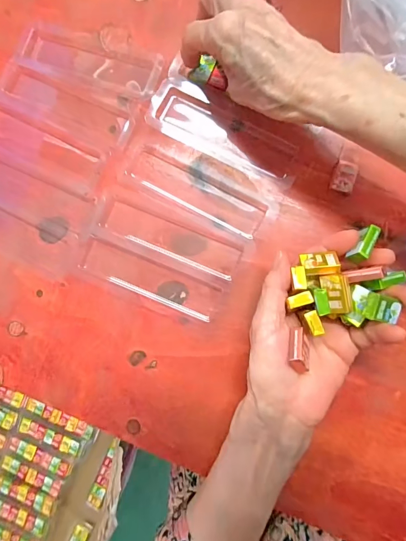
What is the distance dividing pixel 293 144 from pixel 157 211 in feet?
0.419

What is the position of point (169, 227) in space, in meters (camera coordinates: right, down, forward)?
(-0.030, -0.038, 0.298)

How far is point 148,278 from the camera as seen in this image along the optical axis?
0.295 m

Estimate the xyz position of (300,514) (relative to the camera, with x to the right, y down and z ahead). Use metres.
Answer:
(0.074, 0.187, 0.280)

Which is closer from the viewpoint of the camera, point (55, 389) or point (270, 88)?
point (270, 88)

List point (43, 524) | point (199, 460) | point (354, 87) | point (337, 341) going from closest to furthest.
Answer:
point (354, 87), point (337, 341), point (199, 460), point (43, 524)

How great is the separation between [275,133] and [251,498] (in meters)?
0.277

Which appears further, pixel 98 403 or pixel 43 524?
pixel 43 524

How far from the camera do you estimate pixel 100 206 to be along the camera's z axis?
0.982ft

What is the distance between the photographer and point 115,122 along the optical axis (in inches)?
11.95

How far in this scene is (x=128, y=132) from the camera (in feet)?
0.988

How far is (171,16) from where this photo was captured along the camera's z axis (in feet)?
1.001

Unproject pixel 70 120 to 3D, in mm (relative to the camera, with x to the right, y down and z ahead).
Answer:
(-122, -139, 305)

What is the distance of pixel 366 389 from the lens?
283 millimetres

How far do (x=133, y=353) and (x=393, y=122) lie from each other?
246 millimetres

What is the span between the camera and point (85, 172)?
11.89 inches

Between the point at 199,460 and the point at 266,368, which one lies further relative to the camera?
the point at 199,460

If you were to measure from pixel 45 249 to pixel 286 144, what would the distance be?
9.03 inches

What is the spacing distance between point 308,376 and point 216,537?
0.129m

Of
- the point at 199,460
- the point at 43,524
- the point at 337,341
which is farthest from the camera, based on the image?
the point at 43,524

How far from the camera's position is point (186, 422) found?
0.288 m

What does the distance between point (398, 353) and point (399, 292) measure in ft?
0.252

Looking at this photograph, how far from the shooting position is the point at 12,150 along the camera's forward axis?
310 millimetres
